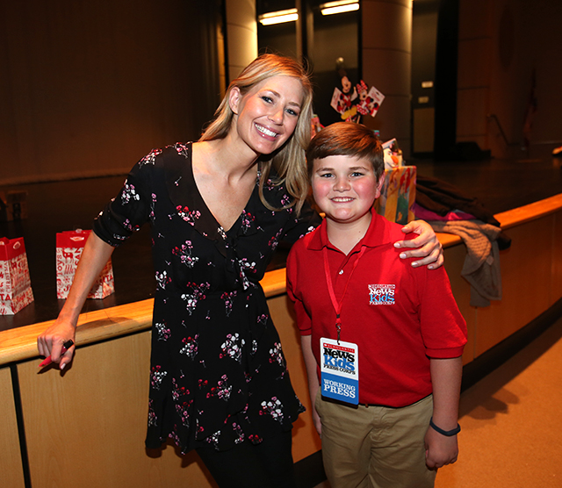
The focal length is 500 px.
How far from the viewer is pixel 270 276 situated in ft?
6.50

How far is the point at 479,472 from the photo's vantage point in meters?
2.15

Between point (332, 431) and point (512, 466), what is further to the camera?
point (512, 466)

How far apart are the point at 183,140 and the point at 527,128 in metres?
8.74

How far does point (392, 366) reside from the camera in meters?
1.31

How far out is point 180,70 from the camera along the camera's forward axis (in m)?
12.8

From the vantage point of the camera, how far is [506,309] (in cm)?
304

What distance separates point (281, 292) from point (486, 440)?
1.35 m

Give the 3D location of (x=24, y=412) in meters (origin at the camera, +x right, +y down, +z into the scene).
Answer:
(-0.68, 0.45, 1.32)

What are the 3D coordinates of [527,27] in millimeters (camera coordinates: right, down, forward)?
(6987, -6140, 14102)

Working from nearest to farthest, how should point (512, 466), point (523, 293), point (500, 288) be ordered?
point (512, 466)
point (500, 288)
point (523, 293)

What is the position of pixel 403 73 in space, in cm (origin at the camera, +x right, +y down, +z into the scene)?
(251, -350, 1020)

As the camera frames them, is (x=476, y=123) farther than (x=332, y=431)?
Yes

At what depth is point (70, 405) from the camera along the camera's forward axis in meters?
1.40

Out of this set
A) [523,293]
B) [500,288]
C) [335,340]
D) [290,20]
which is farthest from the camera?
[290,20]

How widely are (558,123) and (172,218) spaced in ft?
56.2

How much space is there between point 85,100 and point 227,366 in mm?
11162

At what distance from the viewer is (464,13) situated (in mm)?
11648

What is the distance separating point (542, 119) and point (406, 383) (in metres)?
16.8

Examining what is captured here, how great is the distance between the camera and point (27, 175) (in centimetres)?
1039

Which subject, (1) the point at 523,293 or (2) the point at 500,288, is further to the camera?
(1) the point at 523,293

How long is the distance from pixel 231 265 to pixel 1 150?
1034 cm

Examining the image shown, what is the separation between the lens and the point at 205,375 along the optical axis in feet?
4.31
